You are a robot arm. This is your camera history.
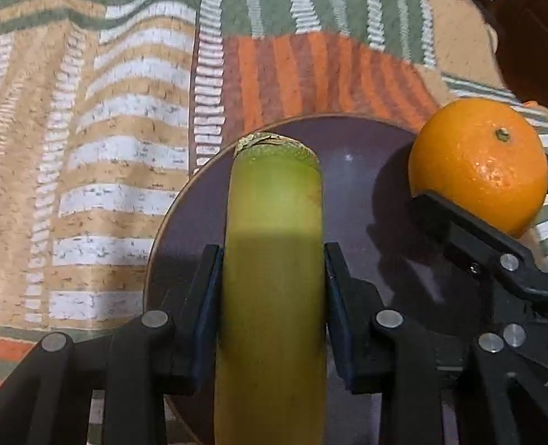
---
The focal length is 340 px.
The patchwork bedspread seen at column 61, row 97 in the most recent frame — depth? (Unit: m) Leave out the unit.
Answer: 0.168
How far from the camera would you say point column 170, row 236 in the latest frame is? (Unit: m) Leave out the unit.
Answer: 0.148
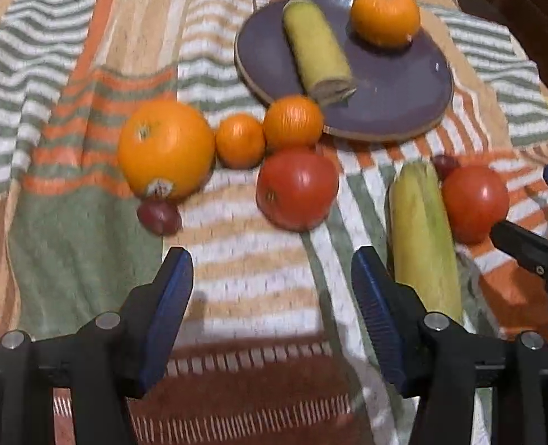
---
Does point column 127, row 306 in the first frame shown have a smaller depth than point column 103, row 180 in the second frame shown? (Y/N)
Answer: Y
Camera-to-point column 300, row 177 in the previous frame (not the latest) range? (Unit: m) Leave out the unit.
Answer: 0.109
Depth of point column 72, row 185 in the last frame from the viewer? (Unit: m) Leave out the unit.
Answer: 0.200
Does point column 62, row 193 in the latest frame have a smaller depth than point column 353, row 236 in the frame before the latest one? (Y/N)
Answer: N
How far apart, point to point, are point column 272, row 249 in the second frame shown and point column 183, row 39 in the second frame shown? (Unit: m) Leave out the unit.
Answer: 0.197
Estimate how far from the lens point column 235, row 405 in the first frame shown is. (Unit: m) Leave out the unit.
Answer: 0.086
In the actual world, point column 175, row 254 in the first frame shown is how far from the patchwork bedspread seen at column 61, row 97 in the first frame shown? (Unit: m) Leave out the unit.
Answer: 0.123
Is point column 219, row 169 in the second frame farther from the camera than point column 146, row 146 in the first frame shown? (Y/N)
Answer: Y
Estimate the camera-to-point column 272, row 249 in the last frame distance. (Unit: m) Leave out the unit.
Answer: 0.198
